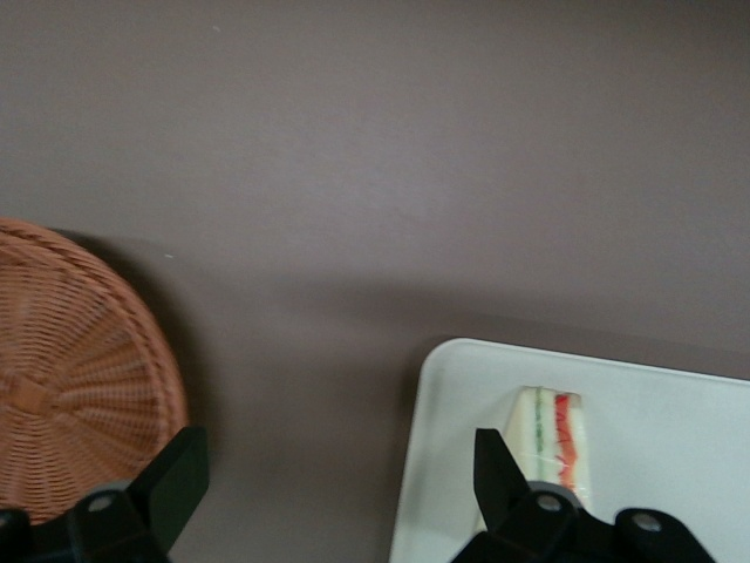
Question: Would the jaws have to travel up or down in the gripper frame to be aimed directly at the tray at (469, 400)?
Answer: The gripper should go down.

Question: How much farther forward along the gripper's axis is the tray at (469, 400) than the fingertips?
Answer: I'd say 7.9 inches.

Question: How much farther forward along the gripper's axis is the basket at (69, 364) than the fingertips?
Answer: I'd say 8.0 inches.

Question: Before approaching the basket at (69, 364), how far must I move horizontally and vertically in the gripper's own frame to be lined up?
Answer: It's 9.4 inches left and 1.7 inches down.

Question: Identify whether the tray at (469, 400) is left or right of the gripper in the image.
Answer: My answer: right.

